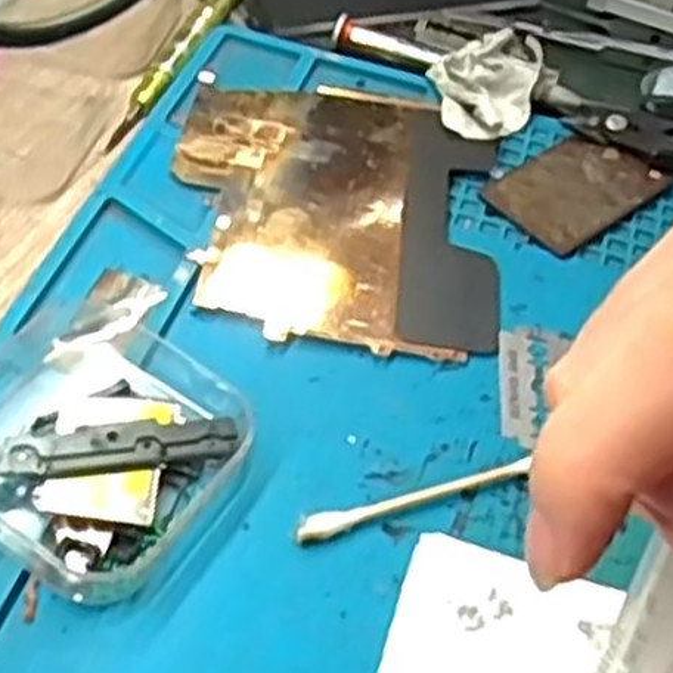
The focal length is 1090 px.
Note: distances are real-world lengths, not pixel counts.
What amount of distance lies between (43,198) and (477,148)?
0.143 meters

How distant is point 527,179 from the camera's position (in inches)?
14.05

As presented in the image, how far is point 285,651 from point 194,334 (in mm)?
92

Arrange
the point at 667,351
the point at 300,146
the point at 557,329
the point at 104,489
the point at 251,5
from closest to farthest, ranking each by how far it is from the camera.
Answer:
the point at 667,351 < the point at 104,489 < the point at 557,329 < the point at 300,146 < the point at 251,5

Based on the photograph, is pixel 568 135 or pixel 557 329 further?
pixel 568 135

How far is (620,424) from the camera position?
0.159m

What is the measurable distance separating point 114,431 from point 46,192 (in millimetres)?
109

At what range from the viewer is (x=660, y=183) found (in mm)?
363

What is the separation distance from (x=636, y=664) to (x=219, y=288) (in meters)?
0.156

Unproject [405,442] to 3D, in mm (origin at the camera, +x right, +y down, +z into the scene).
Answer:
(18, 27, 285)

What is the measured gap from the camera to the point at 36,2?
0.412 m

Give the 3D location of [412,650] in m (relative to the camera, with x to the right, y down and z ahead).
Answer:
(0.016, 0.067, 0.243)

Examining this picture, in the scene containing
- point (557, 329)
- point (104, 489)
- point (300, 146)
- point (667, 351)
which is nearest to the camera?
point (667, 351)

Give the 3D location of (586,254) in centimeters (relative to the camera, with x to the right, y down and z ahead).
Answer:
(7.8, -2.6, 33.9)

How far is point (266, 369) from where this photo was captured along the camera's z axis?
0.965 ft

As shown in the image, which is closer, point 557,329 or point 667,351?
point 667,351

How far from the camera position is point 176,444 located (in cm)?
26.6

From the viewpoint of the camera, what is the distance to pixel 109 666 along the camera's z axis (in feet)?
0.774

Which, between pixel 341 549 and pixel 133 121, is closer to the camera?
pixel 341 549

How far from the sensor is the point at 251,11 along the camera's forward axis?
41.3 cm

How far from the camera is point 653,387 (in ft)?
0.516

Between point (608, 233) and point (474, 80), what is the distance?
0.076m

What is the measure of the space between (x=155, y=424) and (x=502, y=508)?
0.088 metres
